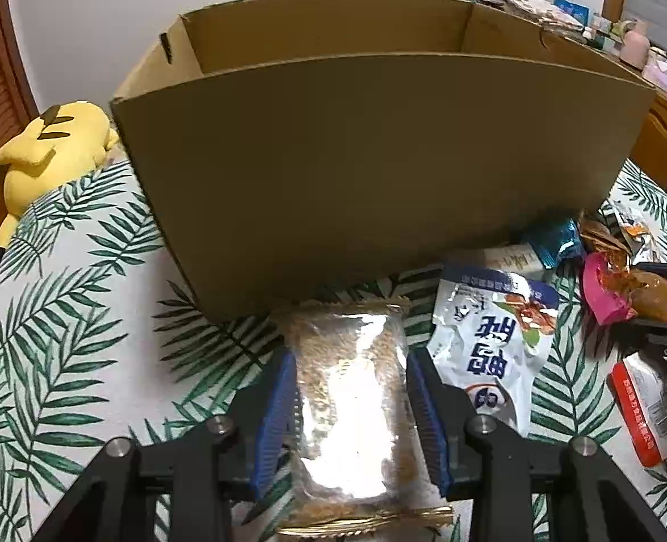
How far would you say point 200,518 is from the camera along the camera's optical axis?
1.92 inches

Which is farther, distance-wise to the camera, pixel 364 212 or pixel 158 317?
pixel 158 317

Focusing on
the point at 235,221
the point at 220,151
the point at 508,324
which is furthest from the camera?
the point at 508,324

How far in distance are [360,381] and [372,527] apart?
0.194 ft

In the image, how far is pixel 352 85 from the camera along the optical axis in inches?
3.79

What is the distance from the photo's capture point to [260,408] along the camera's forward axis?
0.278ft

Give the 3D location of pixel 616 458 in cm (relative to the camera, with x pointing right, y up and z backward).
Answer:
(14.1, -9.6, -11.3)

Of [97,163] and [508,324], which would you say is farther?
[97,163]

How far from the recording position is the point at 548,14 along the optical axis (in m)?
1.06

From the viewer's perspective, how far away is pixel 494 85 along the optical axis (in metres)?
0.11

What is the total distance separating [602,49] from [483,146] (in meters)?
1.79

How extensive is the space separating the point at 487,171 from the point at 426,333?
0.08 metres

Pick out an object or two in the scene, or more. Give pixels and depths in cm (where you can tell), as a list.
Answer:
- white pouch (491, 339): 14.5 cm
- open cardboard box (384, 163): 12.5 cm
- leaf-print bench (60, 322): 17.2 cm
- yellow plush toy (51, 146)

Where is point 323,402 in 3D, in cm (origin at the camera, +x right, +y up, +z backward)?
(-0.4, -5.0, -12.7)

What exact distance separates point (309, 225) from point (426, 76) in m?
0.07

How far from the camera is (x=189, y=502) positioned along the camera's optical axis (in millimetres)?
52

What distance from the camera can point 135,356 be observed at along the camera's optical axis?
0.16 meters

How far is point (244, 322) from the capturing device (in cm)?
17.4
